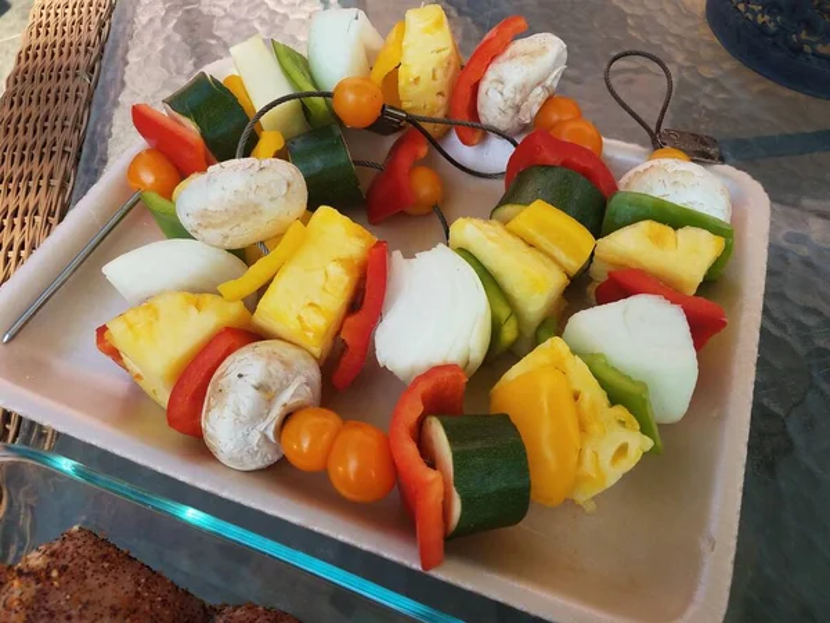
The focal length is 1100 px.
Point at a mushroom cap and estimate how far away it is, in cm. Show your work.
Pixel: (242, 201)
Edges: (179, 218), (306, 187)
Apparent size = sqrt((306 - 179)^2 + (218 - 187)^2) = 131 px
Real size ≈ 5.4 cm
Distance = focal length * real size / apparent size = 1100 * 5.4 / 131 = 45.3 cm
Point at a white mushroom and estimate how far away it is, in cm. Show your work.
Pixel: (257, 402)
Edges: (219, 458), (295, 346)
Apparent size = sqrt((295 - 219)^2 + (458 - 346)^2) = 135 px
Real size ≈ 5.1 cm
Distance = focal length * real size / apparent size = 1100 * 5.1 / 135 = 41.6 cm
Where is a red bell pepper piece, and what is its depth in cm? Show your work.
Pixel: (411, 461)
Edges: (421, 566), (428, 370)
Apparent size = sqrt((428 - 421)^2 + (566 - 370)^2) = 196 px
Real size ≈ 7.1 cm
Distance = focal length * real size / apparent size = 1100 * 7.1 / 196 = 39.8 cm
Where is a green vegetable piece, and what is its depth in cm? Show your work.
Pixel: (670, 218)
Edges: (609, 201), (733, 245)
Apparent size = sqrt((733 - 609)^2 + (245 - 201)^2) = 132 px
Real size ≈ 5.4 cm
Distance = focal length * real size / apparent size = 1100 * 5.4 / 132 = 45.0 cm
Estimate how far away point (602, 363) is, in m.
0.42
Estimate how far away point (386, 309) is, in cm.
44.2
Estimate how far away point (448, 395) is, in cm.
41.1
